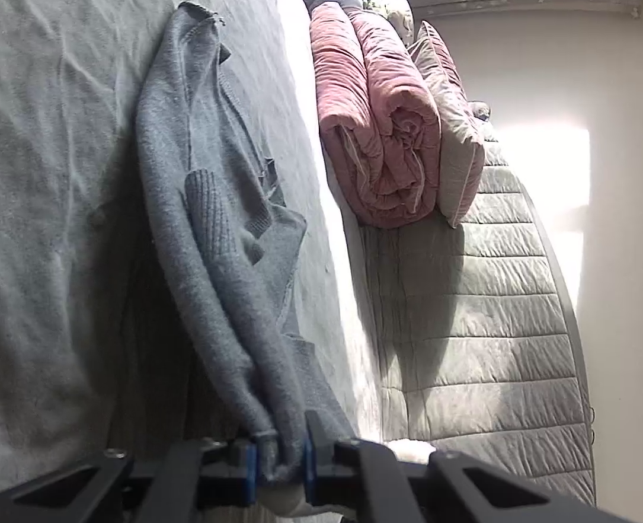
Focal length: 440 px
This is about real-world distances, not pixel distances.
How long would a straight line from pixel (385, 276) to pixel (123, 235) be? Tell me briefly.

Estimated: 115.9 cm.

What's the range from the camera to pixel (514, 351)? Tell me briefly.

About 119.8 cm.

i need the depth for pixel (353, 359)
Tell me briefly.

The depth is 86.9 cm.

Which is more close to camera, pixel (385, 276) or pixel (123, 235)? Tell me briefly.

Pixel (123, 235) is in front.

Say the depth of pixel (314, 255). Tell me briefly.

Approximately 70.3 cm.

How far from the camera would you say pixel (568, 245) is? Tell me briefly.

I'd say 144.7 cm.

